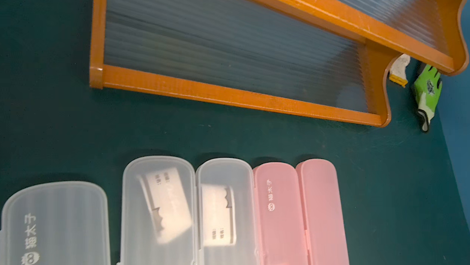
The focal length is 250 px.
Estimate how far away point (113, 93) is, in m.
0.27
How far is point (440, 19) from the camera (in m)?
0.39
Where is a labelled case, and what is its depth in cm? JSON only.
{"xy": [229, 263], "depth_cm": 28.4}
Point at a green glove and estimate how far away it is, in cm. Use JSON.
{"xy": [426, 86], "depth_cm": 61.1}
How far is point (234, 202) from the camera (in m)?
0.30
